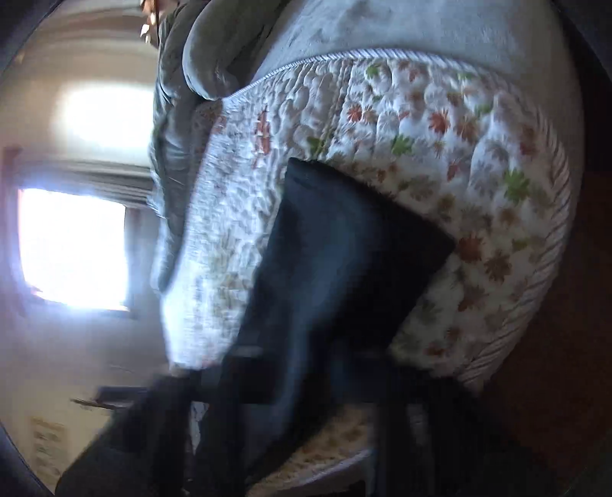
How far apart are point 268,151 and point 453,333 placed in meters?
0.208

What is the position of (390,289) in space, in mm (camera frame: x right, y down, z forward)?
(37, 17, 100)

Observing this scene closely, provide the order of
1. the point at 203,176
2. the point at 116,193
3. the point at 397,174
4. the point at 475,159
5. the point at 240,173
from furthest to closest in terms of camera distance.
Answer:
the point at 116,193 > the point at 203,176 > the point at 240,173 > the point at 397,174 > the point at 475,159

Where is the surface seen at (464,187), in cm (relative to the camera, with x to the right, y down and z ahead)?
(6.5, -2.6, 7.9)

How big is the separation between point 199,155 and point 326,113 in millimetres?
641

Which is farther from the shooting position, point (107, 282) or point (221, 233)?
point (107, 282)

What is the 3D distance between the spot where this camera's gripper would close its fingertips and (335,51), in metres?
0.203

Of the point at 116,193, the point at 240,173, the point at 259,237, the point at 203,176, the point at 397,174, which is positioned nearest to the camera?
the point at 397,174

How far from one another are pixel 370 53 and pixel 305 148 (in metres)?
0.089

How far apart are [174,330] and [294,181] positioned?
141.9 cm

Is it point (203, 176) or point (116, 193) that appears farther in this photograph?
point (116, 193)

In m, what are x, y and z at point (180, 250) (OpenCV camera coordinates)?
(-0.678, -0.002, 1.126)

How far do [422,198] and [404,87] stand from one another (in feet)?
0.217

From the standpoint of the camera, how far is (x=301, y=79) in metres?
0.170

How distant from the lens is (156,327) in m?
2.357

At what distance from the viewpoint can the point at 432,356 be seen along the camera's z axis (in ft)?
0.305

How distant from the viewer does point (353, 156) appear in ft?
0.428

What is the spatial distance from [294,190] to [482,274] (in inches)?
4.61

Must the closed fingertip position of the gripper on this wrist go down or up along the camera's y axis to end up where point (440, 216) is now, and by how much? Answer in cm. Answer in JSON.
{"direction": "up", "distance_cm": 5.2}

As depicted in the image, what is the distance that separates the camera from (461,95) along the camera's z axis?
74mm

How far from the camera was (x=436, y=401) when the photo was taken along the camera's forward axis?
5.3 cm

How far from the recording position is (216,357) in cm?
32.5

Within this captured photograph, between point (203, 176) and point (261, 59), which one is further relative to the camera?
point (203, 176)

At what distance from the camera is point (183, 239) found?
105.0 centimetres

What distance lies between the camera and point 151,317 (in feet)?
7.501

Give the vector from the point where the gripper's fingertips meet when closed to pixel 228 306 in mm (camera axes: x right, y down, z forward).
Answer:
(-98, 31, 141)

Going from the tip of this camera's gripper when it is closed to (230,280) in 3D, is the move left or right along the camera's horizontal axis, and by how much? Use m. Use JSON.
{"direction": "left", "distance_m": 0.093}
